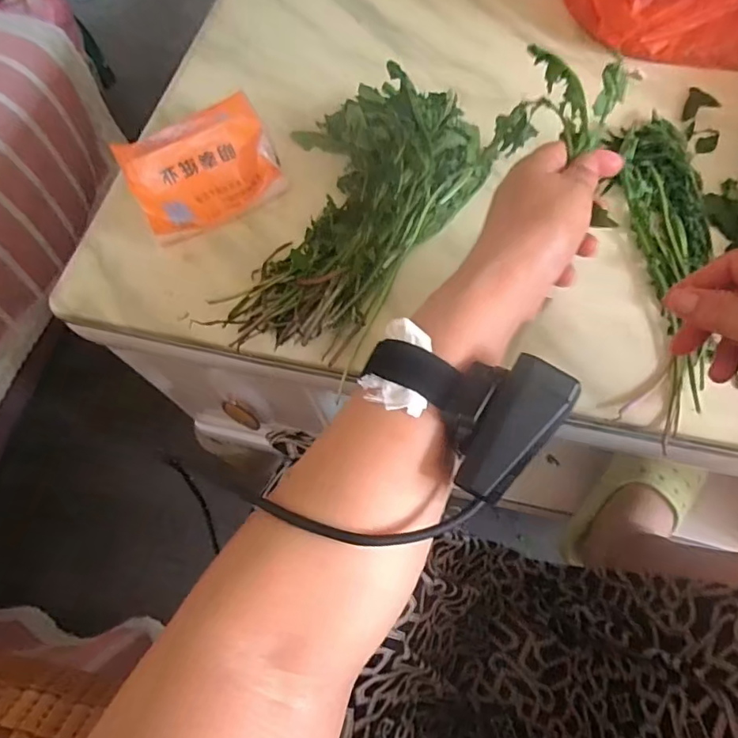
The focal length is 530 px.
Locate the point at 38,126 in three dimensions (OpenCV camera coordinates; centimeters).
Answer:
(-52.0, -38.4, 85.7)

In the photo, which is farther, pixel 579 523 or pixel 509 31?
pixel 579 523

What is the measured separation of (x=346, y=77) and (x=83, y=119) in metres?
0.616

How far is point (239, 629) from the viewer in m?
0.223

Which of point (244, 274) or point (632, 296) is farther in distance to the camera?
point (244, 274)

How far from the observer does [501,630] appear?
494mm

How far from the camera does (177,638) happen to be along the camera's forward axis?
8.83 inches

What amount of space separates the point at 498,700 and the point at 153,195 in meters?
0.541

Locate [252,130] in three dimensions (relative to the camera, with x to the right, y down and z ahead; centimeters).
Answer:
(-10.2, -21.1, 47.2)

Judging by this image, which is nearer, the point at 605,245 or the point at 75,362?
the point at 605,245

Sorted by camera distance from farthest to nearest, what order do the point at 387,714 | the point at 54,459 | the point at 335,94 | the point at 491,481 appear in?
the point at 54,459
the point at 335,94
the point at 387,714
the point at 491,481

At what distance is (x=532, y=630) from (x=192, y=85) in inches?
24.94

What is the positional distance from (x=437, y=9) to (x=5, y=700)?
2.631 feet

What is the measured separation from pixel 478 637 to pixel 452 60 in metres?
0.565

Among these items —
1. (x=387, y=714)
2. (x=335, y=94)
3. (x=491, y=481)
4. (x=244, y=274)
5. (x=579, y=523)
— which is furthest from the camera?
(x=579, y=523)

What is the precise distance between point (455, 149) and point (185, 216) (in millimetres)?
244

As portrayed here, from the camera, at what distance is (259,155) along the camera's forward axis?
46.5 cm

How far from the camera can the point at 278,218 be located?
49.0 centimetres

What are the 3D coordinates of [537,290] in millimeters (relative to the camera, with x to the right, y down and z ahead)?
(89, -41, 273)

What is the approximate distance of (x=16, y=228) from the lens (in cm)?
88.0

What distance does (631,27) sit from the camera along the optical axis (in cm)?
51.1

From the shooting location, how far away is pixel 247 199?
1.596 feet

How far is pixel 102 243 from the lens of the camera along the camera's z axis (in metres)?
0.489
